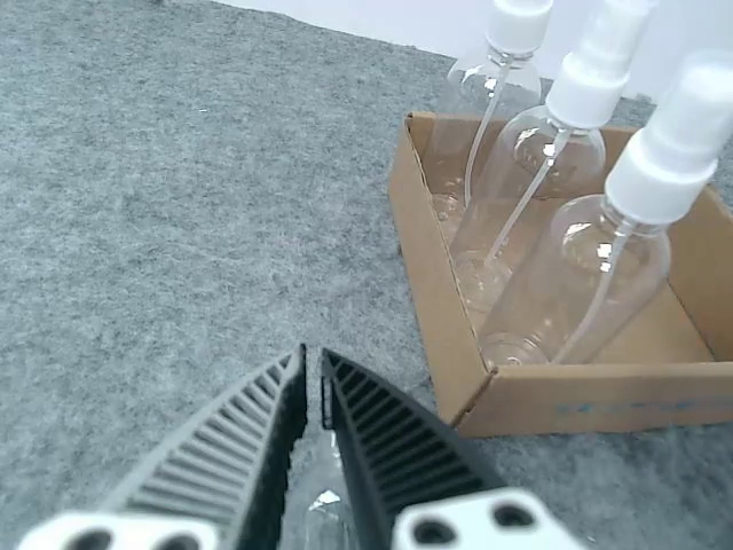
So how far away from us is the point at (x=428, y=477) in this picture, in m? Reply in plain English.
Relative to the camera, the point at (x=428, y=477) sits at a depth of 0.088 m.

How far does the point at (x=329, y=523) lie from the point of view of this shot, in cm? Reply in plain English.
Along the camera's viewing axis, the point at (x=329, y=523) is 16.7 cm out.

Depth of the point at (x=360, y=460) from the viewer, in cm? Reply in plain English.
Seen from the camera, the point at (x=360, y=460) lies at a depth of 9.5 cm.

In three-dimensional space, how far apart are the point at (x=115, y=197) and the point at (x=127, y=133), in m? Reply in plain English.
The 3D distance between the point at (x=115, y=197) and the point at (x=127, y=133) comes to 0.041 m.

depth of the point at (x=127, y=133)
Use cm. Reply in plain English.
In camera coordinates, the point at (x=127, y=133) has a depth of 25.2 cm.

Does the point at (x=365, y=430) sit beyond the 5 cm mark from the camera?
Yes.

